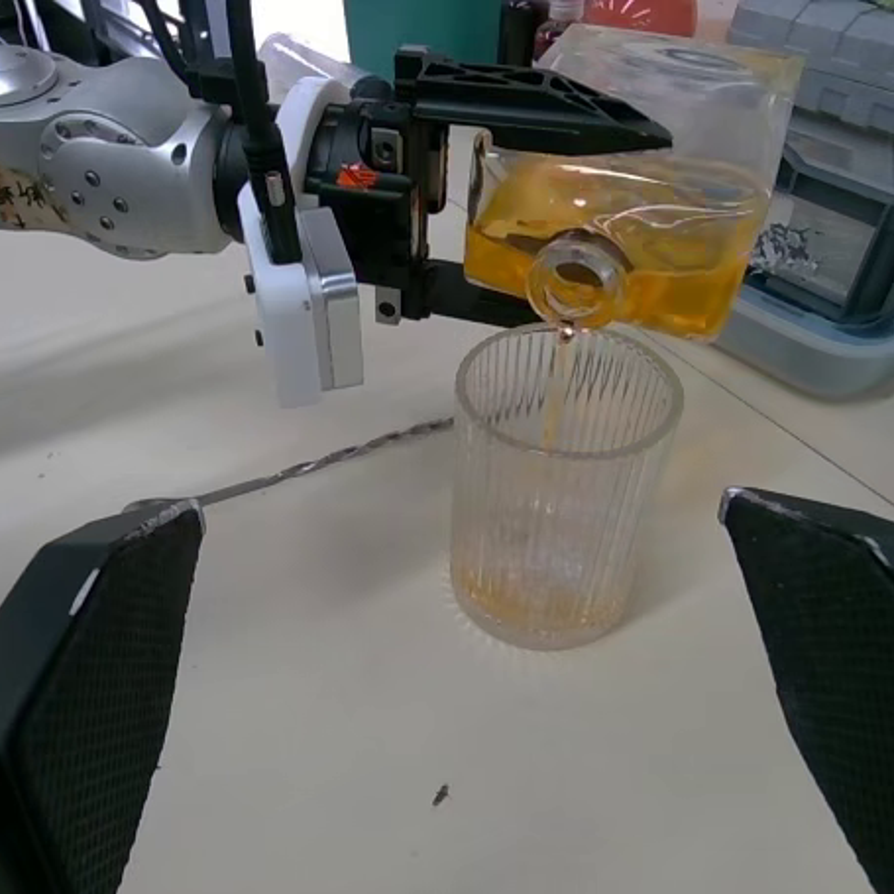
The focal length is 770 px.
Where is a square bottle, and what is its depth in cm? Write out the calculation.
Position in the image: (629, 246)
Edges: (474, 159), (768, 203)
Span in pixels = √((768 - 474)² + (203 - 159)²) = 297 px
Real span ≈ 8.8 cm
Depth = focal length × real span / span in pixels = 770 × 8.8 / 297 = 22.8 cm
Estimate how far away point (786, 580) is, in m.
0.09
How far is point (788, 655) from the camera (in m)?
0.09
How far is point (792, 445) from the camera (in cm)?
34.6
